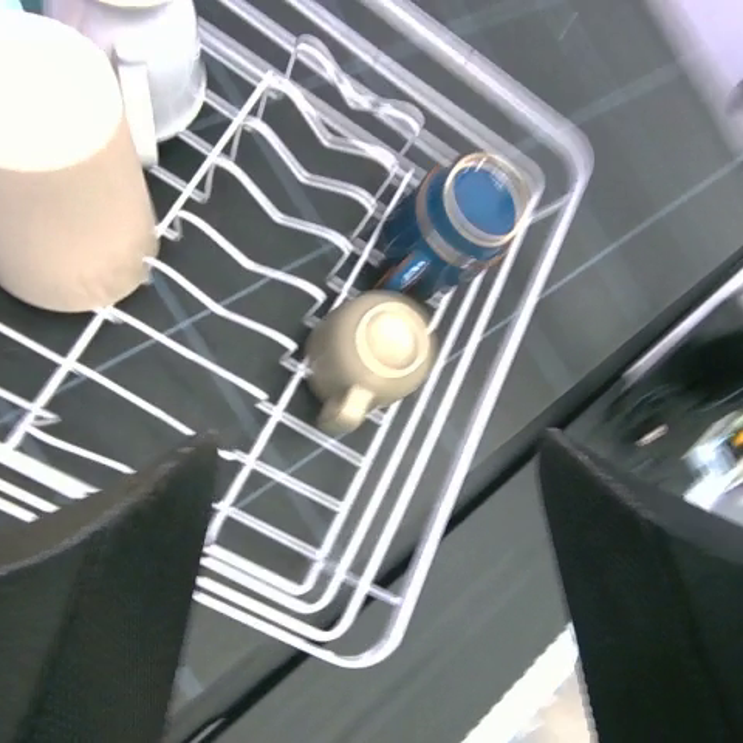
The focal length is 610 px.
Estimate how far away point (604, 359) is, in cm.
47.9
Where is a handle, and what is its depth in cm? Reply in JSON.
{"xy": [344, 414], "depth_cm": 31.8}
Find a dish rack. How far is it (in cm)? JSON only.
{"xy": [392, 124], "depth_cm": 44.0}
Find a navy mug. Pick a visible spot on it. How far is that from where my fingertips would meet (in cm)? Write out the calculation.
Where the fingertips would meet: at (377, 449), depth: about 14.9 cm
Navy mug: at (449, 231), depth: about 32.2 cm
Ahead = object depth - fingertip depth = 32.2 - 14.9 = 17.3 cm
Right of the fingertips: about 3.4 cm
Down from the fingertips: about -9.4 cm
Straight-line distance = sqrt(ahead^2 + right^2 + down^2) = sqrt(17.3^2 + 3.4^2 + (-9.4)^2) = 20.0 cm
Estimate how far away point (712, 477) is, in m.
0.489
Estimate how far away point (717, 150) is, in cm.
57.5
